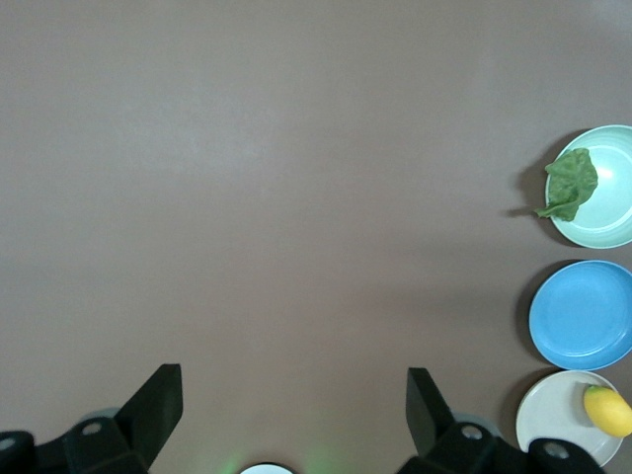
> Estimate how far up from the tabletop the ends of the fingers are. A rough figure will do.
0.49 meters
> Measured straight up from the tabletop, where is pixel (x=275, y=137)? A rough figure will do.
0.00 meters
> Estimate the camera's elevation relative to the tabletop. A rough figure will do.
0.64 meters
